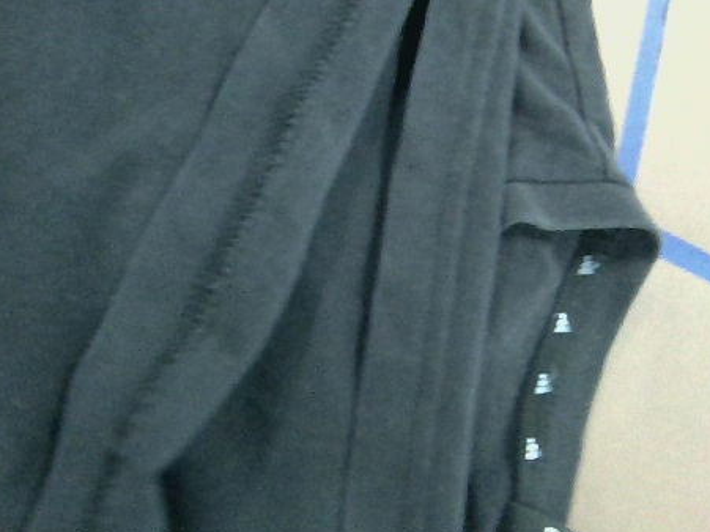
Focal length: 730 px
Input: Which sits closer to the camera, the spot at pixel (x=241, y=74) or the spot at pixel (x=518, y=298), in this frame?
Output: the spot at pixel (x=241, y=74)
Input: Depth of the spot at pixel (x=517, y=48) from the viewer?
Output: 21.6 centimetres
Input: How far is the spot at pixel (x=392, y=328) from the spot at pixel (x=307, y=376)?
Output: 2.6 centimetres
